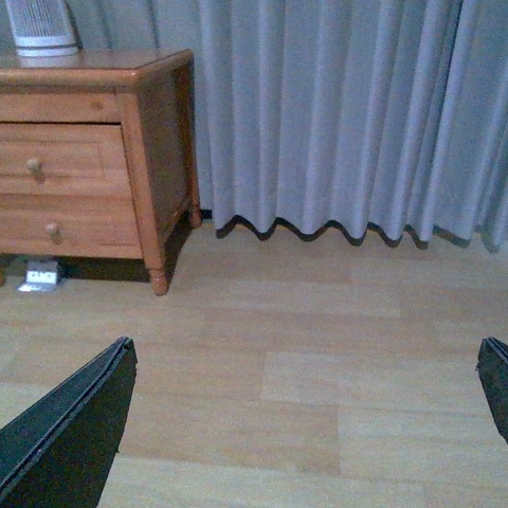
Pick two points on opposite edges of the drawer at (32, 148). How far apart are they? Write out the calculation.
Physical size ≈ 14.3 cm
Endpoints: (32, 193), (33, 123)
Size in pixels = √((33 - 32)² + (193 - 123)²) = 70 px
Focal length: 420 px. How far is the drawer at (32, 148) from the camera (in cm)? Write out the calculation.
Depth = focal length × physical size / size in pixels = 420 × 14.3 / 70 = 85.8 cm
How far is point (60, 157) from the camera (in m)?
0.820
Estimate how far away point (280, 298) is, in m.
1.033
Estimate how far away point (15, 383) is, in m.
0.801
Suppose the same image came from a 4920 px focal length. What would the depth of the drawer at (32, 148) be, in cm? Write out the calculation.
Depth = focal length × physical size / size in pixels = 4920 × 14.3 / 70 = 1005.1 cm
